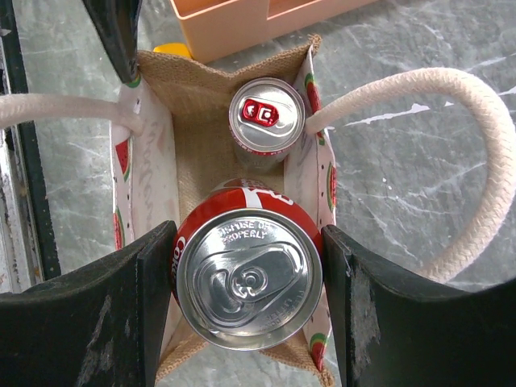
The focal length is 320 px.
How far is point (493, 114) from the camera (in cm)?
10.9
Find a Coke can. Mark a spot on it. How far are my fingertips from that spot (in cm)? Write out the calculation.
Where the fingertips would meet: pixel (257, 227), depth ≈ 14.9 cm
Coke can: pixel (266, 108), depth ≈ 21.2 cm
Forward = object depth − fingertip depth = 21.2 − 14.9 = 6.3 cm
Right of the fingertips ≈ 0.5 cm
Down from the fingertips ≈ -7.2 cm
Straight-line distance = √(forward² + right² + down²) = √(6.3² + 0.5² + (-7.2)²) = 9.6 cm
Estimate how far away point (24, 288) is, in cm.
32.7
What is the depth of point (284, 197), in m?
0.13
